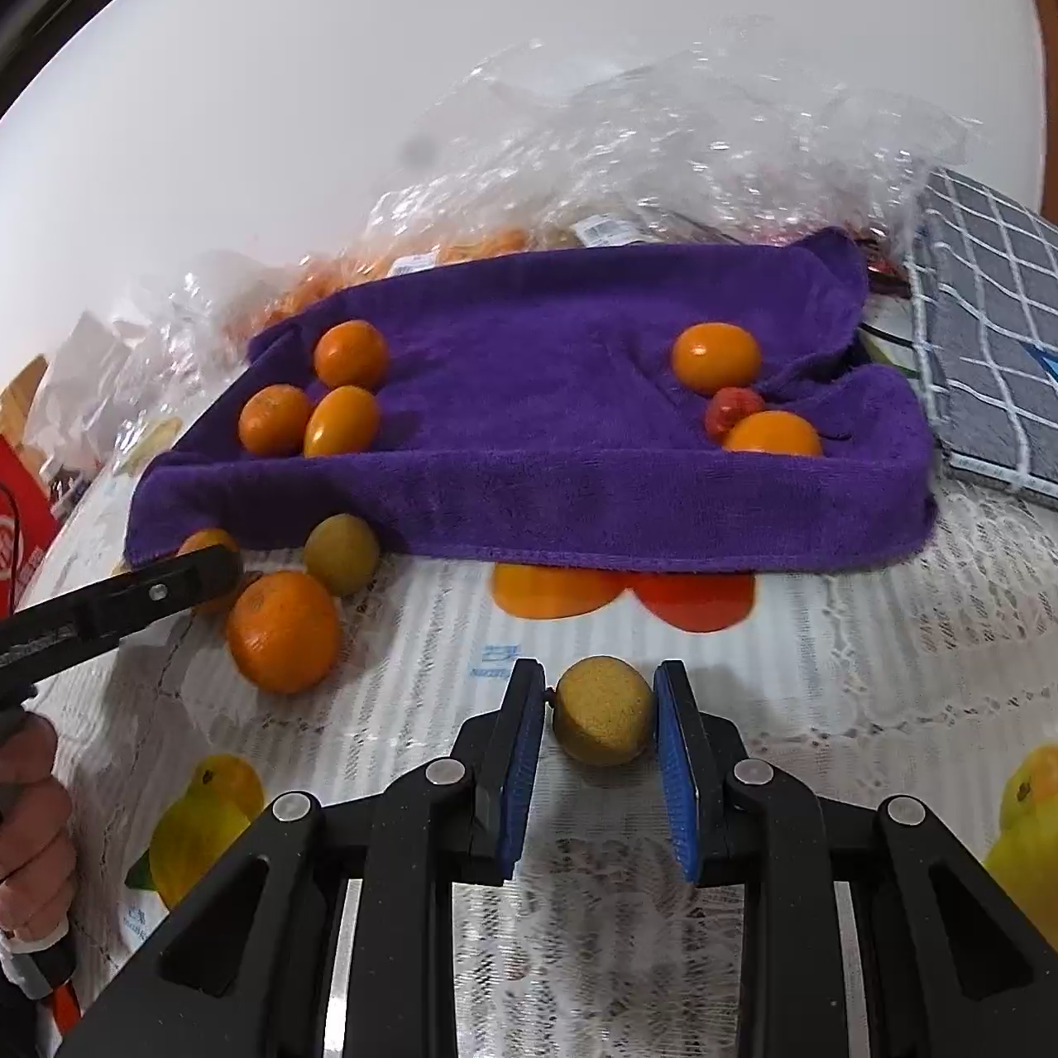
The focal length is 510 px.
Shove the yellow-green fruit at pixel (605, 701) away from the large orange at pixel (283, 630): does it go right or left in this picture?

right

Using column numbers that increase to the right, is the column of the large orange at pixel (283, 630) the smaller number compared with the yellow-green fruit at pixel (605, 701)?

yes

